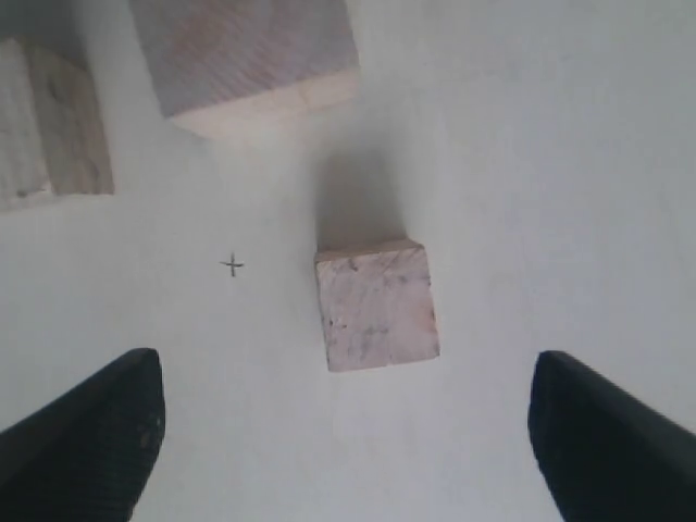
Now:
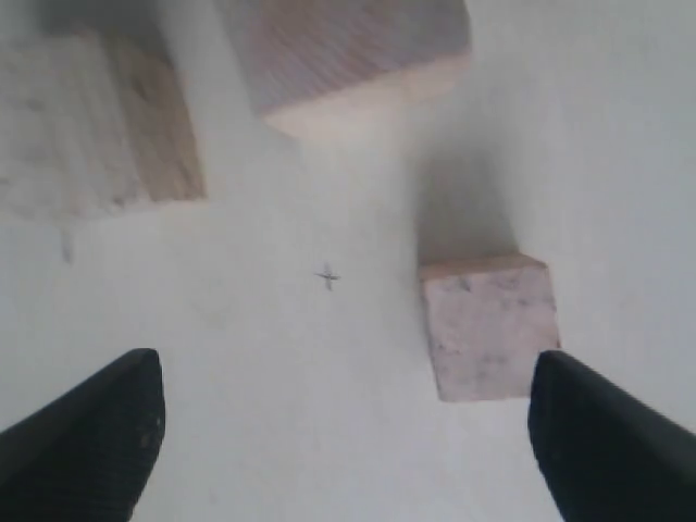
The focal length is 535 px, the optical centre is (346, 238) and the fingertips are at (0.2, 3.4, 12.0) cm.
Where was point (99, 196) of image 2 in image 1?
[5, 190]
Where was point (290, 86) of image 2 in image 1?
[198, 92]
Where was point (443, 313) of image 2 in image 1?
[333, 292]
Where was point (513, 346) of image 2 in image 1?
[394, 318]
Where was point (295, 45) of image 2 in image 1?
[204, 58]
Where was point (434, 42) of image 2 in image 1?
[325, 60]
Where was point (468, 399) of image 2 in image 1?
[354, 368]
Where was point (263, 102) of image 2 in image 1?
[172, 105]
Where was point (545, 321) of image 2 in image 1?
[421, 295]
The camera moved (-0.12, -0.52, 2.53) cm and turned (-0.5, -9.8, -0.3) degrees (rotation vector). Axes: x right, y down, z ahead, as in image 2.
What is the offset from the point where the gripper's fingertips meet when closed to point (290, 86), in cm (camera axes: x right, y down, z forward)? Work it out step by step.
Match in image 1: (198, 92)
Lens distortion: small
Corrected for the turn = (198, 92) rotated by (0.5, 9.8, 0.3) degrees = (293, 91)
Shift in y = 91 - 86 = 5 px, too small to triangulate
Estimated depth ≈ 14.5 cm
Right of the camera = (x - centre x) × depth / focal length = (290 - 346) × 14.5 / 535 = -1.5 cm
Down from the camera = (y - centre y) × depth / focal length = (86 - 238) × 14.5 / 535 = -4.1 cm
From the fingertips = (right, down, depth) - fingertips = (-1.5, -4.1, 14.5) - (0.2, 3.4, 12.0) = (-1.7, -7.5, 2.5) cm
Would closing now pinch that exact spot? no
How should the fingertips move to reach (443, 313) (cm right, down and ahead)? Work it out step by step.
Match in image 1: (333, 292)
Lens distortion: small
Corrected for the turn = (333, 292) rotated by (0.5, 9.8, 0.3) degrees = (425, 288)
Shift in y = 288 - 313 = -25 px
Pixels from centre = 288 - 238 = 50 px
Depth = (focal length × move down - pixels from centre × move ahead) / shift = (535 × (-0.52) - 50 × 2.53) / (-25) = (-278.2 - 126.5) / (-25) = -404.7 / (-25) = 16.2 cm
Right of the camera = (x - centre x) × depth / focal length = (443 - 346) × 16.2 / 535 = 2.9 cm
Down from the camera = (y - centre y) × depth / focal length = (313 - 238) × 16.2 / 535 = 2.3 cm
From the fingertips = (right, down, depth) - fingertips = (2.9, 2.3, 16.2) - (0.2, 3.4, 12.0) = (2.7, -1.1, 4.2) cm
Would closing now pinch that exact spot? no
